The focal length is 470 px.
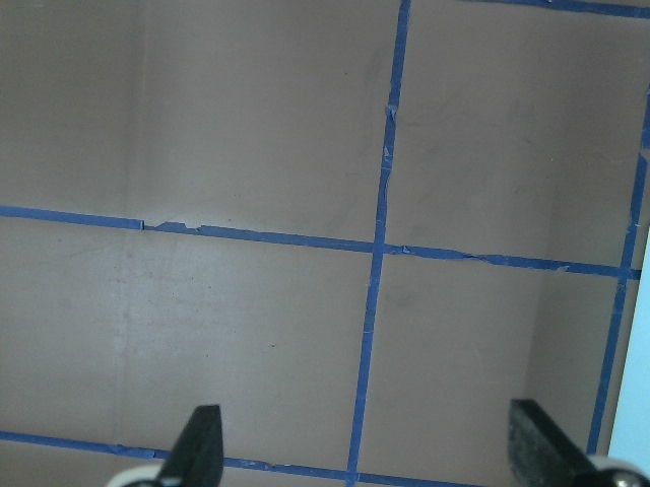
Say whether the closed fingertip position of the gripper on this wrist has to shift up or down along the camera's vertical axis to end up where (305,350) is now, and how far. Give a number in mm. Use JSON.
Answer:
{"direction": "down", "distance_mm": 50}

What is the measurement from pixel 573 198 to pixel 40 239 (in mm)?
523

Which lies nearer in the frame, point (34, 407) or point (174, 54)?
point (174, 54)

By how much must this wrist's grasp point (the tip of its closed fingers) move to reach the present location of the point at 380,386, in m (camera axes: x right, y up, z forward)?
(0.042, -0.086, 0.317)

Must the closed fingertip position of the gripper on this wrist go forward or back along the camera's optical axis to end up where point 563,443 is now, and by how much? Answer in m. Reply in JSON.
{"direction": "back", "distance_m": 0.043}

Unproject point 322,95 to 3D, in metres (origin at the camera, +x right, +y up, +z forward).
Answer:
(-0.004, 0.139, 0.445)

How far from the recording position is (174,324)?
1.565 ft

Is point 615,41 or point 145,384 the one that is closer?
point 615,41

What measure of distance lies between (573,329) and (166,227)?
41.3 centimetres

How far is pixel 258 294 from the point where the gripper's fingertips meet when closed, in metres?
0.320

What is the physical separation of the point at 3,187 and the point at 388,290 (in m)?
0.395

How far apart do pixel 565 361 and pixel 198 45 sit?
1.539 ft

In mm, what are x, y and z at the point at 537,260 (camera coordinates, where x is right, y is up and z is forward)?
(203, -16, 456)

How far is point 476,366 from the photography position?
0.471 metres

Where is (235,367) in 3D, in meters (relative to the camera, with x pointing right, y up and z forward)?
(-0.093, -0.126, 0.480)

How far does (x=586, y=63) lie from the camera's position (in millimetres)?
433

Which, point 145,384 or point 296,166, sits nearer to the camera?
point 296,166

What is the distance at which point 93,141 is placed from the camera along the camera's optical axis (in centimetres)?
45.8

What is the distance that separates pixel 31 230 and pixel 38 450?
23.6cm

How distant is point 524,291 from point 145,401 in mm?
398

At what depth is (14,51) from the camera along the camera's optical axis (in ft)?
1.479

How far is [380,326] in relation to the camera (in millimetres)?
470

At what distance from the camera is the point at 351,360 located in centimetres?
47.5

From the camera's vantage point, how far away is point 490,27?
0.432 meters

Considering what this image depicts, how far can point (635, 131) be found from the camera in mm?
439
